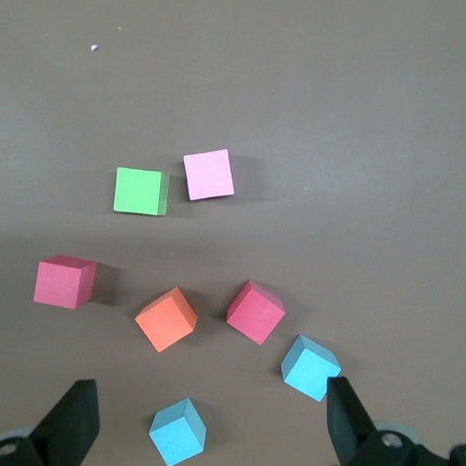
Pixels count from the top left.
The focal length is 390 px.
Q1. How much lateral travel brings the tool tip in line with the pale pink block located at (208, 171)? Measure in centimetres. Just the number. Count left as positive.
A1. 2.5

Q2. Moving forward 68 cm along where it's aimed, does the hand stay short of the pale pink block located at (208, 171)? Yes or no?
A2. No.

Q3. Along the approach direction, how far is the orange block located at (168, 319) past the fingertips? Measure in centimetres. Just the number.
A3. 37.0

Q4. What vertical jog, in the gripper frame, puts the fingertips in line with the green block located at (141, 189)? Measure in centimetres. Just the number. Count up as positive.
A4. 8.6

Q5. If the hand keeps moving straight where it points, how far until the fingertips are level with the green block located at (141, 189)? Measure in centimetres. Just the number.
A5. 36.4

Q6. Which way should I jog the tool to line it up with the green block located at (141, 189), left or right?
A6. left

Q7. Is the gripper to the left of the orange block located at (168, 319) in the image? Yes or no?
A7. No.

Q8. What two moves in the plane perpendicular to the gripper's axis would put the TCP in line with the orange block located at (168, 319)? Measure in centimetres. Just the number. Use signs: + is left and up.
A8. [8.3, -9.2]

